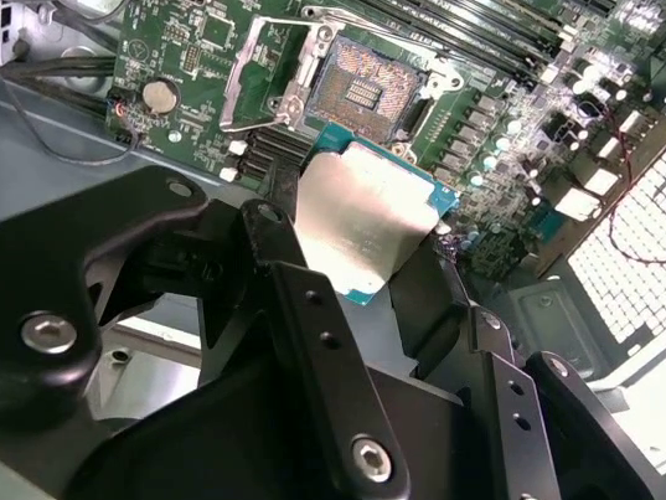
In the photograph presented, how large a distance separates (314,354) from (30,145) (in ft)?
0.909

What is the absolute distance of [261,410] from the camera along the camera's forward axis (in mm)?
71

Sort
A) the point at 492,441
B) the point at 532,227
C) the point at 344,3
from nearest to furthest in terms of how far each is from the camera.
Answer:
the point at 492,441, the point at 344,3, the point at 532,227

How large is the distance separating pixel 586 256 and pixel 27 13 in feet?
1.223

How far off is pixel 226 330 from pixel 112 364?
1.233ft

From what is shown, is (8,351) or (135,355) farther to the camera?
(135,355)

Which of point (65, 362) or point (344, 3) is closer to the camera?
point (65, 362)

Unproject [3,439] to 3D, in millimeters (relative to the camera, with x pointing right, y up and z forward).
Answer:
(-38, -22, 56)

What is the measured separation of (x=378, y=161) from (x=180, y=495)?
0.100 meters

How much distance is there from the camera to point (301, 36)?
0.279 m

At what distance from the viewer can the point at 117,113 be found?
281 millimetres

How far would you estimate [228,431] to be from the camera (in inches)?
2.58

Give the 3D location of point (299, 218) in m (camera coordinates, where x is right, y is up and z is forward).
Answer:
(-0.010, 0.009, 0.144)

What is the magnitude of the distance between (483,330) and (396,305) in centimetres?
3.8

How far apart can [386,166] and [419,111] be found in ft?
0.594

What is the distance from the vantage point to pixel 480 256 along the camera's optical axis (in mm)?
368

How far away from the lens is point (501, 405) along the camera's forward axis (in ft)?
0.287

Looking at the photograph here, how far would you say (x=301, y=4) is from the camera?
0.269 metres

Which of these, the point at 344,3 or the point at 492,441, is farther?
the point at 344,3

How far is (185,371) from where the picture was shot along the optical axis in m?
0.417

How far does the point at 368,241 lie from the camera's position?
0.150 meters

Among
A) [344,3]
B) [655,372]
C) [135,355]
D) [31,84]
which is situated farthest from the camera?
[135,355]

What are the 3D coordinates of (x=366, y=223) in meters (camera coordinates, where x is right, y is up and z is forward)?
(0.010, 0.008, 0.146)
